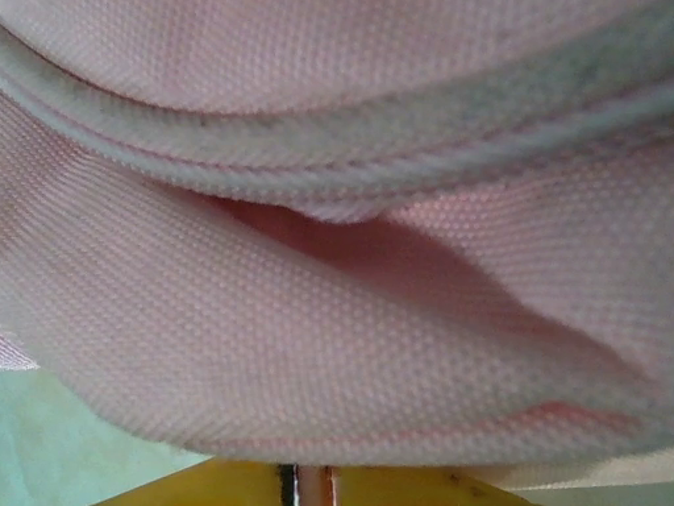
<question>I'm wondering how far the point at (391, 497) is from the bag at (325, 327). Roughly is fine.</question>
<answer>approx 3 cm</answer>
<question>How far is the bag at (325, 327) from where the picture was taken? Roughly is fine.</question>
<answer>6 cm, roughly.</answer>
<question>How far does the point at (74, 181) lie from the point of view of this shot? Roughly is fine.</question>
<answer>Estimated at 7 cm.</answer>
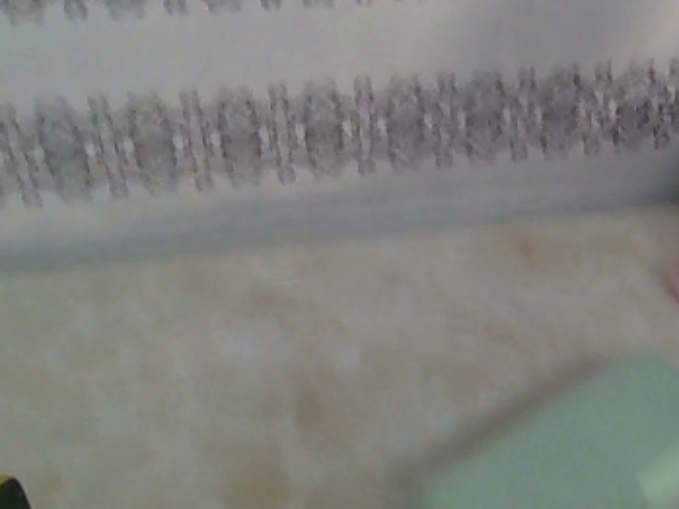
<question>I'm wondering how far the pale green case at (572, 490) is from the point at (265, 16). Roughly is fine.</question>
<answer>approx 34 cm</answer>
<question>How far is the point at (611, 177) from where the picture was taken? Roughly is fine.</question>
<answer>61 cm, roughly.</answer>
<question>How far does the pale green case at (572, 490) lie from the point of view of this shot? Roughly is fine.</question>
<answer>Estimated at 34 cm.</answer>
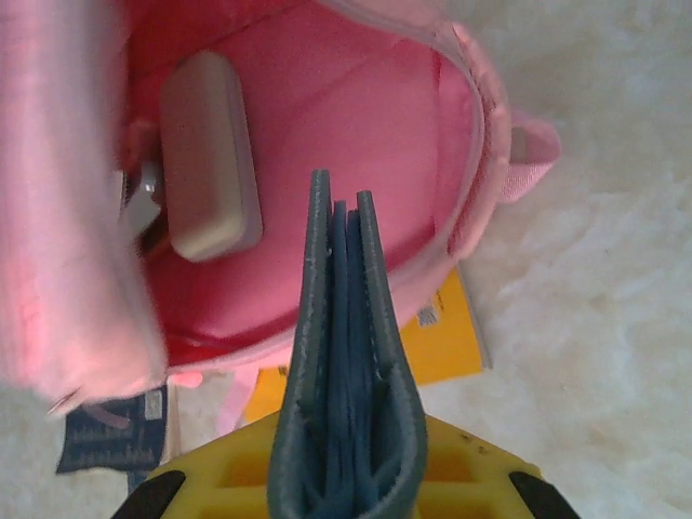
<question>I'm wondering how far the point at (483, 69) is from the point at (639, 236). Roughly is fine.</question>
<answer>approx 14 cm</answer>
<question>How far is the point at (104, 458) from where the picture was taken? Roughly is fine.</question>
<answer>45 cm, roughly.</answer>
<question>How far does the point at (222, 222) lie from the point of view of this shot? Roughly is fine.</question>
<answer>Estimated at 25 cm.</answer>
